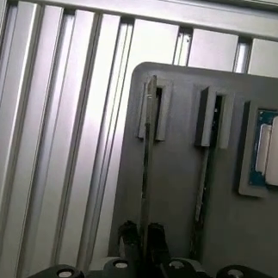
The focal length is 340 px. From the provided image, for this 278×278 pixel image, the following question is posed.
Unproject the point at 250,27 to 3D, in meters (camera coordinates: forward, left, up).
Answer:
(0.230, -0.074, 0.074)

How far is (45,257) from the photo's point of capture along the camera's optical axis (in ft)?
0.731

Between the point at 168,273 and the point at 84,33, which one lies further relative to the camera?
the point at 84,33

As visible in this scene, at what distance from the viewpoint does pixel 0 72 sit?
226mm

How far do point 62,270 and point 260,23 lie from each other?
0.666 feet

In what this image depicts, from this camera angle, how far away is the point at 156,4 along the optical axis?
0.229 meters

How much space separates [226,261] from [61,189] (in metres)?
0.117

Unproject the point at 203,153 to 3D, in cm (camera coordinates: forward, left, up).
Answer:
(22.0, -4.1, -0.9)

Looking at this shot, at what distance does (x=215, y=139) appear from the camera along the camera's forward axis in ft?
0.668

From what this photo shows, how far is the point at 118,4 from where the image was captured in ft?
0.748

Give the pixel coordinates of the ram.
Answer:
(147, 159)

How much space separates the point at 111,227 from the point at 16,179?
7.1 centimetres

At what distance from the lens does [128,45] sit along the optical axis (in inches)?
9.08

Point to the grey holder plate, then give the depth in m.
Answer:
(250, 245), 0.221 m

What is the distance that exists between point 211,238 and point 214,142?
0.211ft

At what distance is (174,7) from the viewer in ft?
0.752

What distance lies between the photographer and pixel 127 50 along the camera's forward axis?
0.230 meters

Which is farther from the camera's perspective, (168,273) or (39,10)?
(39,10)
